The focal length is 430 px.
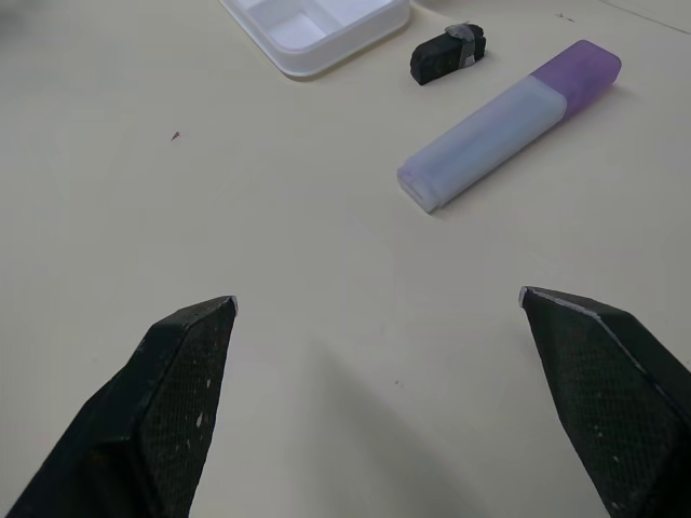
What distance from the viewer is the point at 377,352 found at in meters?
0.160

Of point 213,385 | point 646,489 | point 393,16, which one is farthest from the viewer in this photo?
point 393,16

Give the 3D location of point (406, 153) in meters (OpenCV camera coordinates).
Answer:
(0.032, -0.053, 0.207)

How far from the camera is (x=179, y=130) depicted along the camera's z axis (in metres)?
0.243

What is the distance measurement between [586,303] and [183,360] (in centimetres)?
7.6

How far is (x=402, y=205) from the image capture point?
192mm

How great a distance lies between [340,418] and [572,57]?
195 millimetres

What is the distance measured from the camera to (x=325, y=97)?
23.8cm

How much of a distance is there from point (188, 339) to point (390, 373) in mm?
97

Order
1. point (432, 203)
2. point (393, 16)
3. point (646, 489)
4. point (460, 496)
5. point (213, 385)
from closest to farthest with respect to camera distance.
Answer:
1. point (646, 489)
2. point (213, 385)
3. point (460, 496)
4. point (432, 203)
5. point (393, 16)

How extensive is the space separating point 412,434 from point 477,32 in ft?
0.654

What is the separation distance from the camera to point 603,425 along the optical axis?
0.234 feet

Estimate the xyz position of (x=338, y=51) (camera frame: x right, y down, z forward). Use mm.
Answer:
(-1, -122, 243)

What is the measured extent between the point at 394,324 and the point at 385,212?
54 mm

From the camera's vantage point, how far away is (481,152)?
0.190 meters

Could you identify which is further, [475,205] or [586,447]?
[475,205]

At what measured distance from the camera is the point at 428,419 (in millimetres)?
143

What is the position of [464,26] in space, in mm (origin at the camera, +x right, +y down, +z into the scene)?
(65, -124, 220)

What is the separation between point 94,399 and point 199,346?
0.067ft

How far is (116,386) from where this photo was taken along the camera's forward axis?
0.204 feet

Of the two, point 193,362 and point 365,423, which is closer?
point 193,362

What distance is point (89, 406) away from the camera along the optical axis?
60 mm

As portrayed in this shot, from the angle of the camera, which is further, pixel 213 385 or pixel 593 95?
pixel 593 95
